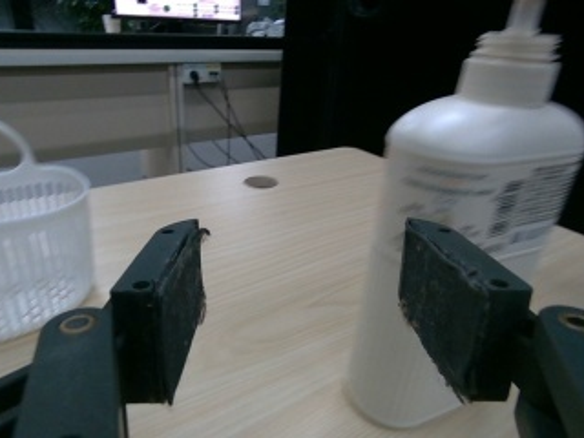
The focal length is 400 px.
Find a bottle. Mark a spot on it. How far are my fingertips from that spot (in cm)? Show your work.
Where the fingertips would meet: pixel (305, 246), depth ≈ 11.4 cm
Bottle: pixel (488, 146), depth ≈ 15.4 cm
Ahead = object depth − fingertip depth = 15.4 − 11.4 = 4.0 cm
Right of the fingertips ≈ 7.5 cm
Down from the fingertips ≈ -3.6 cm
Distance = √(ahead² + right² + down²) = √(4.0² + 7.5² + (-3.6)²) = 9.2 cm
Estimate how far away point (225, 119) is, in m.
1.81
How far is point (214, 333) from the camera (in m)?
0.30
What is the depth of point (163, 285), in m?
0.07
